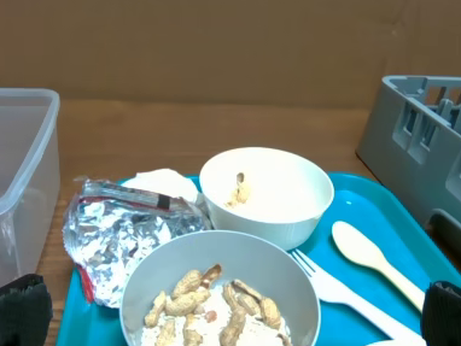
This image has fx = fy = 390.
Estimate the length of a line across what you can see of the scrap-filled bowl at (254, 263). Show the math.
Real size ~ 12.0 cm
Edges: (122, 300), (318, 303)
Apparent size = sqrt((318 - 122)**2 + (303 - 300)**2) = 196 px
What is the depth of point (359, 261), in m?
0.329
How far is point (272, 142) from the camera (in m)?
0.524
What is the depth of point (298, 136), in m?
0.550
